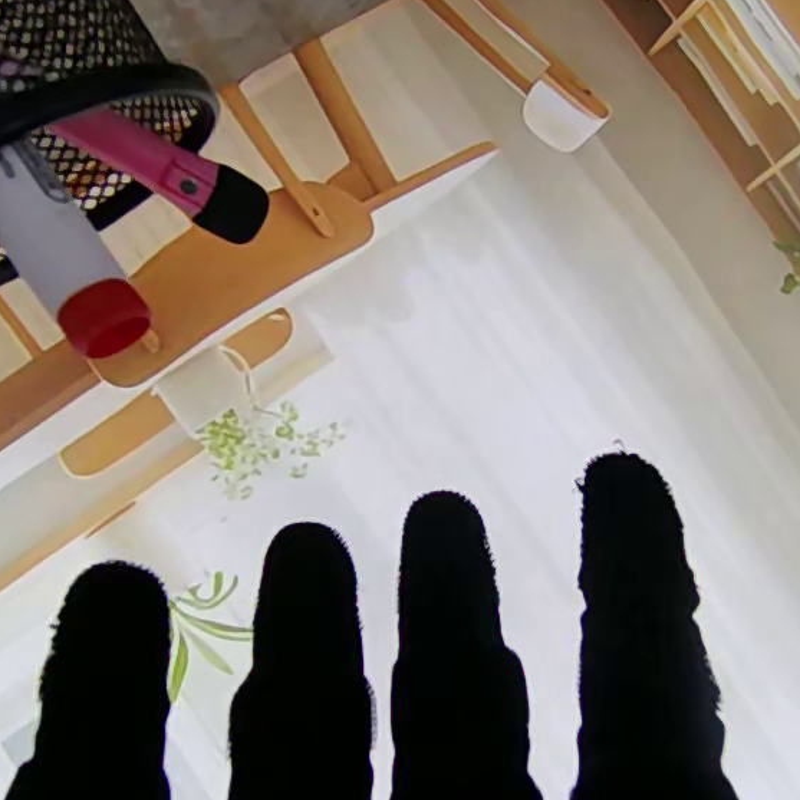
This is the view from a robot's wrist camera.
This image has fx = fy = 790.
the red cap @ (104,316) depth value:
0.13 meters.
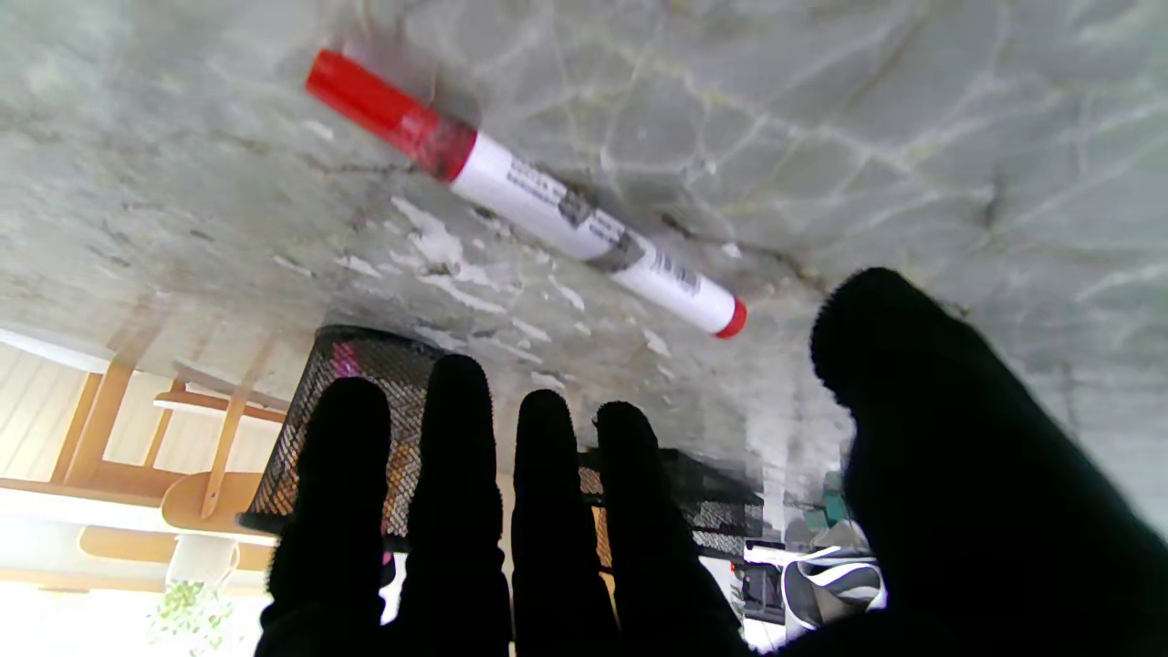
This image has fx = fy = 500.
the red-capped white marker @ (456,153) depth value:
0.11 meters.
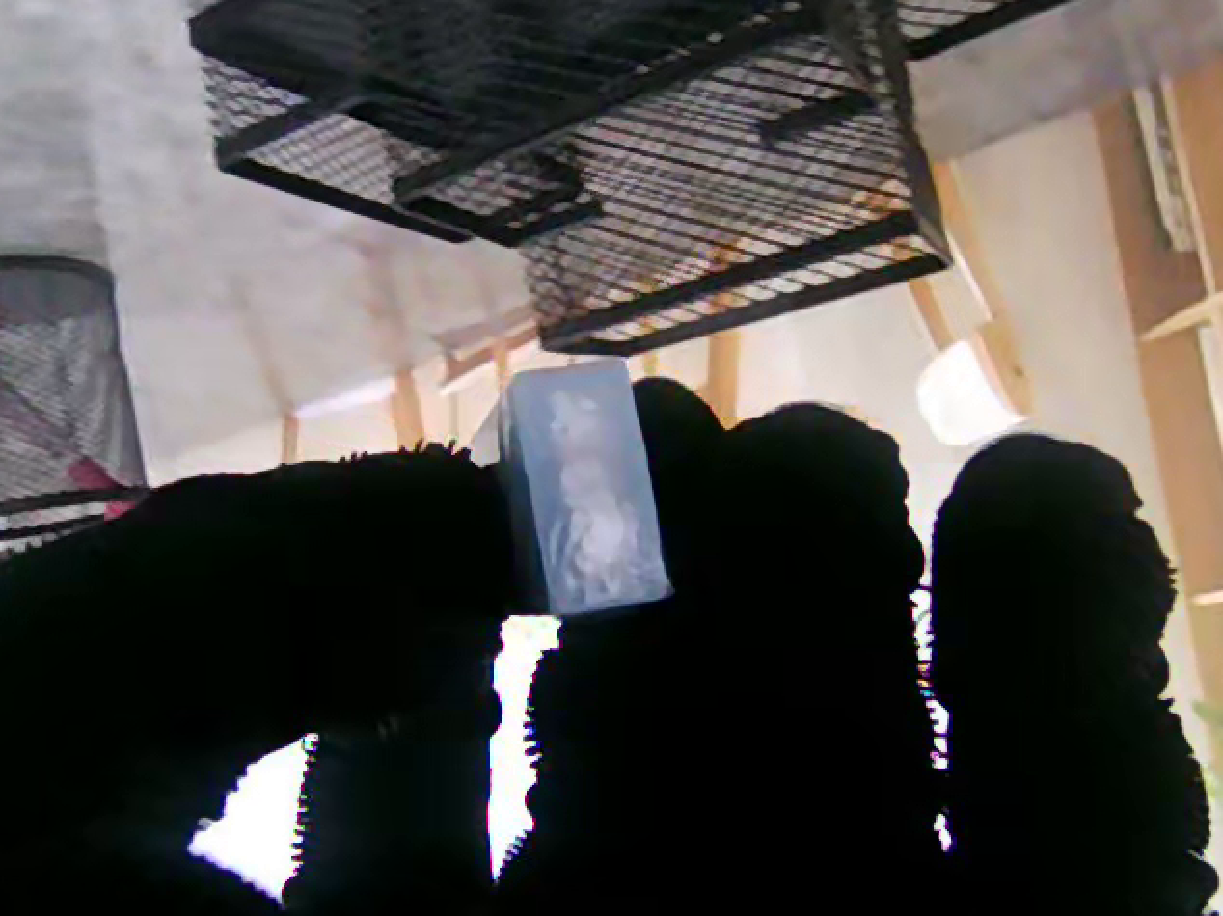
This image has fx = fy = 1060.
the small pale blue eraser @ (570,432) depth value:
0.09 meters.
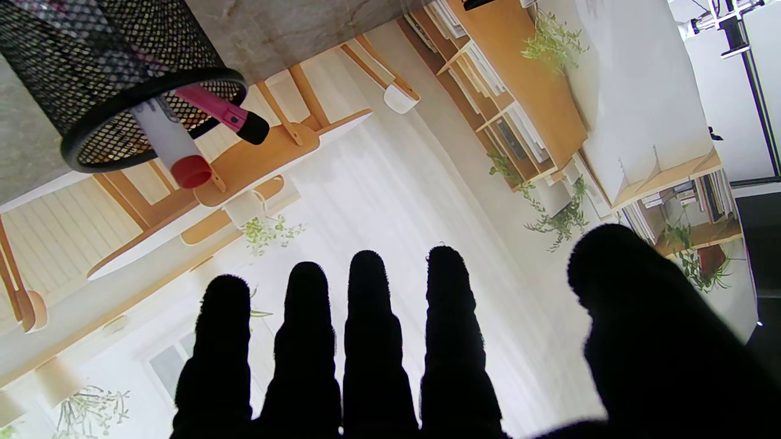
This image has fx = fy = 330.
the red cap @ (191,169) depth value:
0.13 meters.
